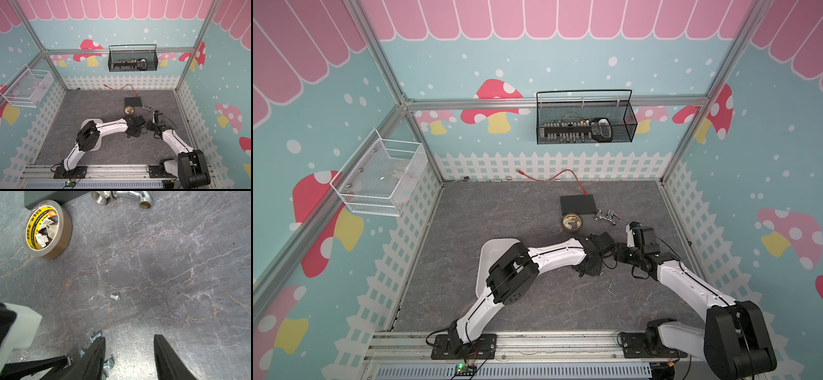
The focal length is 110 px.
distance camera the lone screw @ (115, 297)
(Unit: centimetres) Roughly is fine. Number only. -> 17
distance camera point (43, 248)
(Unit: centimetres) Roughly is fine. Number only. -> 22
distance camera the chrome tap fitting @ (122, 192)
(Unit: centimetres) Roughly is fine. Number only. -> 17
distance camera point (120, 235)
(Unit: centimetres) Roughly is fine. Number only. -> 18
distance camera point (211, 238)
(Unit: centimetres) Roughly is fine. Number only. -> 14
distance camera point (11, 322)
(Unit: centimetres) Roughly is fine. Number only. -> 10
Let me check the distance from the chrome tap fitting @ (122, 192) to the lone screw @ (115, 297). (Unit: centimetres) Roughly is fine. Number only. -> 15
